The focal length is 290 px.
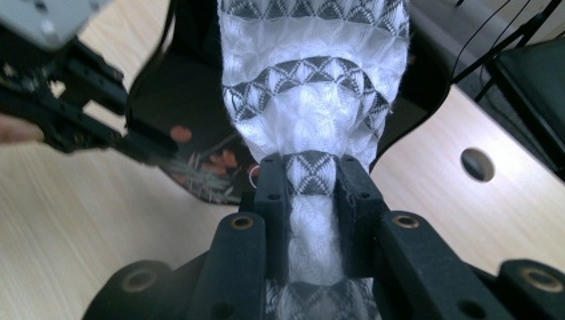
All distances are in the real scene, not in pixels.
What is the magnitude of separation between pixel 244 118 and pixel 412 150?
0.342 meters

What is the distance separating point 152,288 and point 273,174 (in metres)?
0.040

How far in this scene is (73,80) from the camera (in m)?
0.193

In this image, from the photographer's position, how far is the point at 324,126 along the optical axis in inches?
3.25

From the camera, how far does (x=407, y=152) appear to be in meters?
0.377

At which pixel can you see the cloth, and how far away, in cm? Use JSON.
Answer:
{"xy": [313, 94], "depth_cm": 8.6}

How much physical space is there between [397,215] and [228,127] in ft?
0.490

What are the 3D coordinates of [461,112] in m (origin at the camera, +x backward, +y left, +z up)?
(-0.423, -0.264, 0.069)

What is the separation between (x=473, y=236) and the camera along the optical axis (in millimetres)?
347

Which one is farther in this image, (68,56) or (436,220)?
(436,220)

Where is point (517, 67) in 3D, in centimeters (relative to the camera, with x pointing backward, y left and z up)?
(-86.9, -71.2, 27.9)

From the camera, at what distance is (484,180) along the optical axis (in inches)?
15.05

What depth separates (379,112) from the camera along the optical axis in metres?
0.094

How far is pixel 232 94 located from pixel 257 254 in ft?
0.181

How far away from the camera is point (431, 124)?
40.3cm

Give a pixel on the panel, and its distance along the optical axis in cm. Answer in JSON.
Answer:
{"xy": [193, 100], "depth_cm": 18.1}

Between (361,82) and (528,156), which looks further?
(528,156)

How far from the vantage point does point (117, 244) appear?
27.9 cm

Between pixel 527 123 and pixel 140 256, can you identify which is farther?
pixel 527 123
